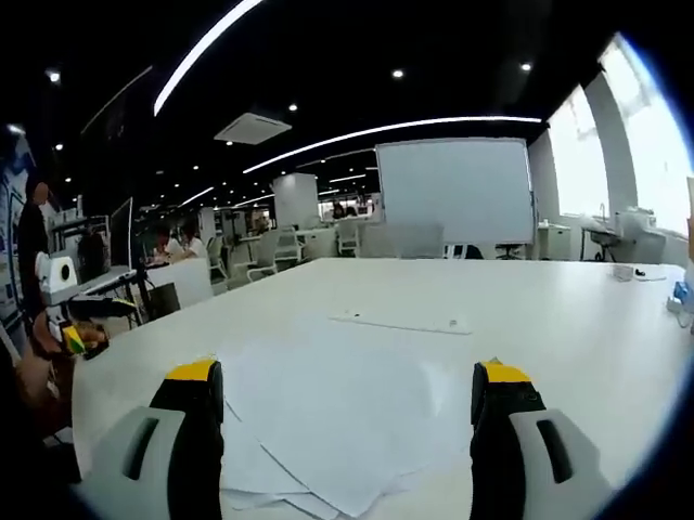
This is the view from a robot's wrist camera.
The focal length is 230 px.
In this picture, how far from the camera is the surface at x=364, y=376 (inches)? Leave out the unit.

11.0

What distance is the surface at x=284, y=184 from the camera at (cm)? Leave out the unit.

478.4

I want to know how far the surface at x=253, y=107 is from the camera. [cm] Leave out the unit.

233.2

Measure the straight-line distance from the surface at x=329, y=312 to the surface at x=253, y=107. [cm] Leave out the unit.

308.8

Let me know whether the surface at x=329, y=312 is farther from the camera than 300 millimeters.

Yes

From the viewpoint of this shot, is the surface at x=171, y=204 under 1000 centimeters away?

Yes

